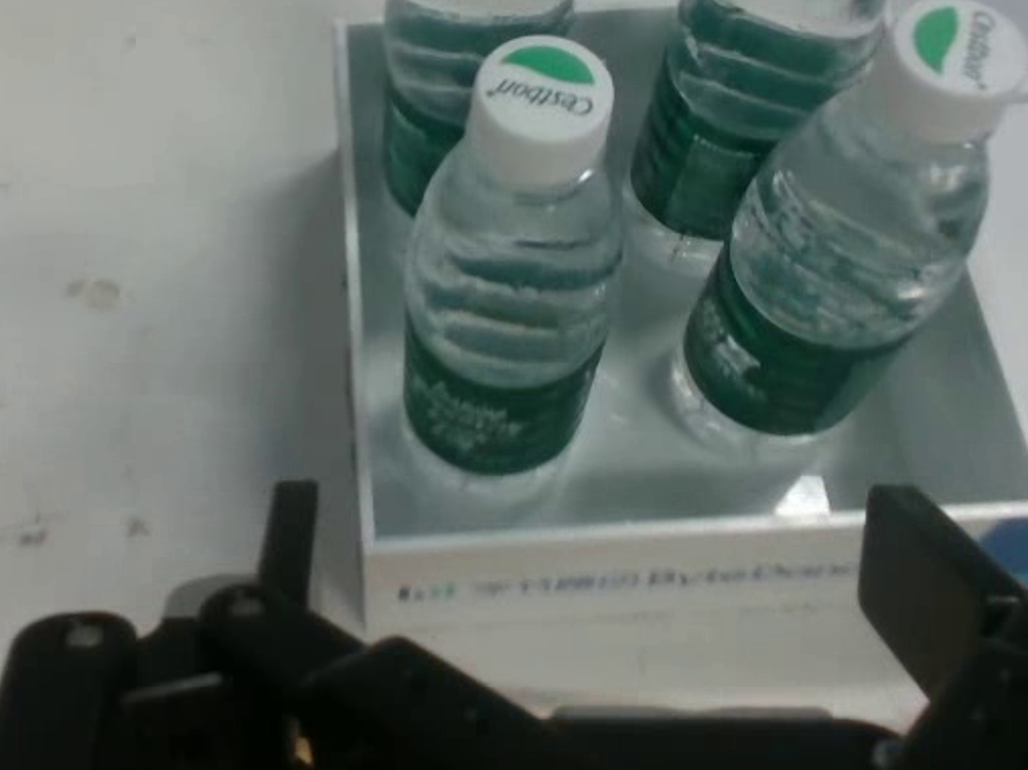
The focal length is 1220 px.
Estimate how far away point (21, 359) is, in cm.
46.3
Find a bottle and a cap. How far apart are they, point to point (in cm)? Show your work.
Bottle: pixel (516, 238), depth ≈ 31.3 cm
Cap: pixel (544, 94), depth ≈ 28.8 cm
Offset across the image ≈ 3.3 cm
Depth offset = 31.3 − 28.8 = 2.5 cm
Distance = √(offset across the image² + depth offset²) = √(3.3² + 2.5²) = 4.1 cm
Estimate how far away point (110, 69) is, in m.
0.54
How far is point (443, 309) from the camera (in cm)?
33.7
